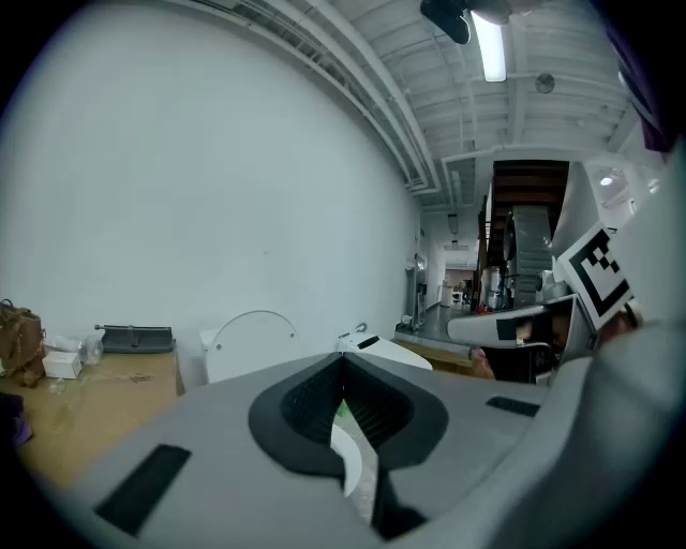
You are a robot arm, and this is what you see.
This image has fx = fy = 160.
Seen from the camera, point x=449, y=256 lies at a depth of 4.15 m.
Point x=272, y=165 sits 0.71 m from the camera.
Out of point x=426, y=358 and point x=447, y=276, closest to the camera is point x=426, y=358.
